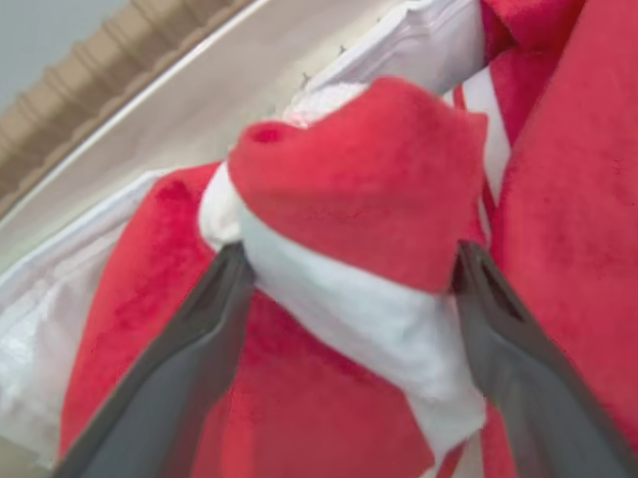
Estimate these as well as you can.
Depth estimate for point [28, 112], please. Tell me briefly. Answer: 3.5 inches, roughly.
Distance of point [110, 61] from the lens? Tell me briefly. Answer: Somewhere near 3.6 inches.
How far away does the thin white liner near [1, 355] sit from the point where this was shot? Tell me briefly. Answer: 4.0 inches.
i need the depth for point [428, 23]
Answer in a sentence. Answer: The depth is 5.1 inches.
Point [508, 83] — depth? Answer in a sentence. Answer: Point [508, 83] sits about 5.4 inches away.
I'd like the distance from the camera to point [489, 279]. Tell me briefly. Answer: 3.7 inches.
